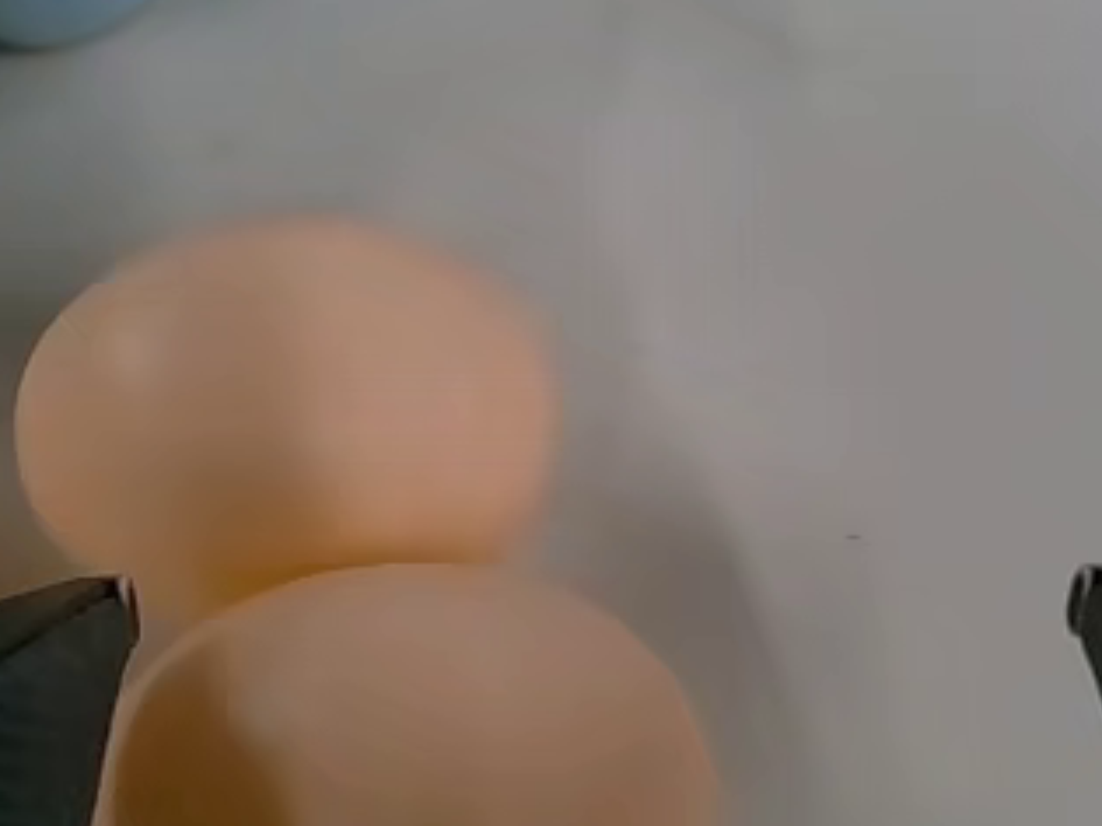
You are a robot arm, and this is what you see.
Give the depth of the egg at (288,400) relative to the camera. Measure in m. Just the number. 0.125
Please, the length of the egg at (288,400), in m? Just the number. 0.052
